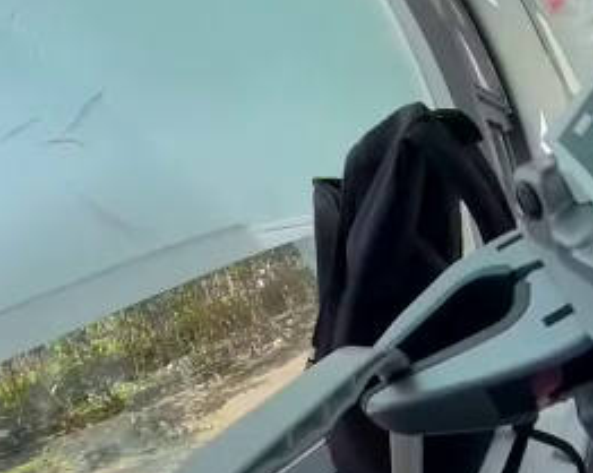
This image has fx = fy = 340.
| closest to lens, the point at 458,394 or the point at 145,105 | point at 458,394 |
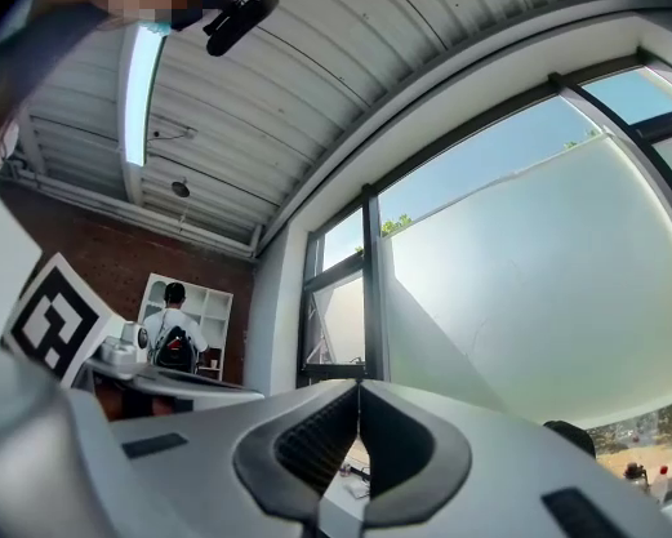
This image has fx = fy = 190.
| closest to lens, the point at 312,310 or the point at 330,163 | point at 330,163 |
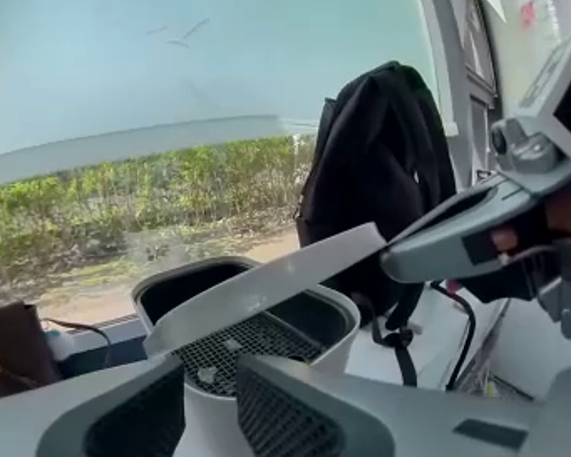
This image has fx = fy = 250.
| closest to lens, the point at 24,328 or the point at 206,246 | point at 24,328 |
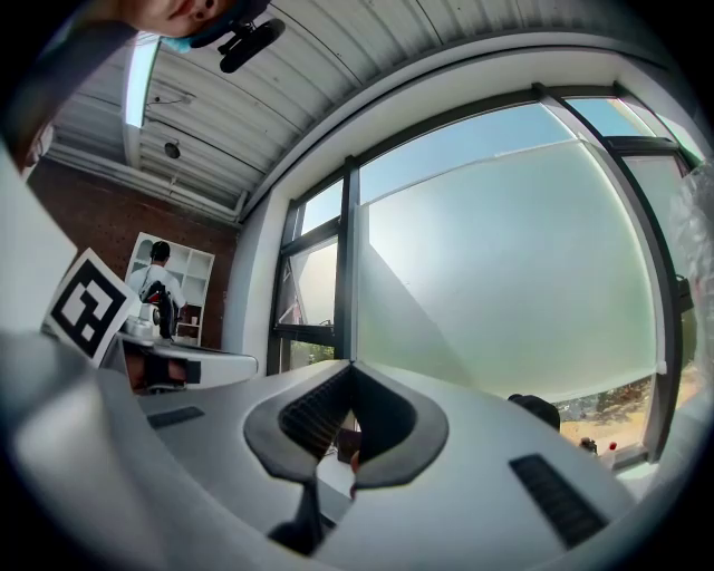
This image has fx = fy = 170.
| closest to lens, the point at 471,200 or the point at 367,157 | point at 471,200 |
